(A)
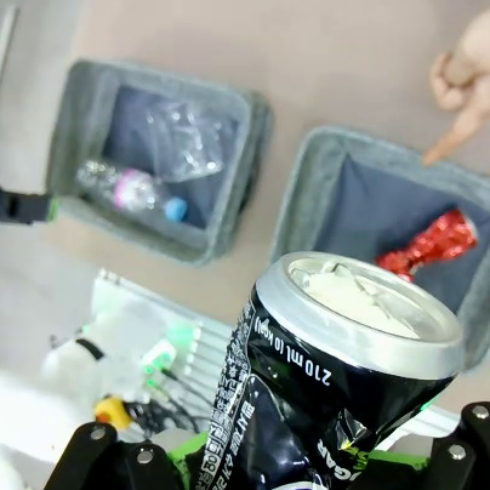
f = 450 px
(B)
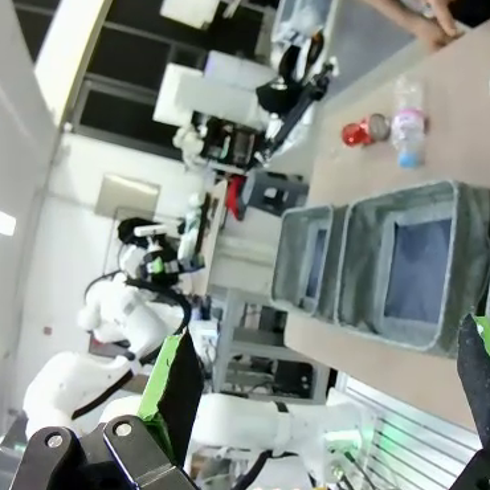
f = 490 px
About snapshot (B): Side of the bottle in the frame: right.
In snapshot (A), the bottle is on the left.
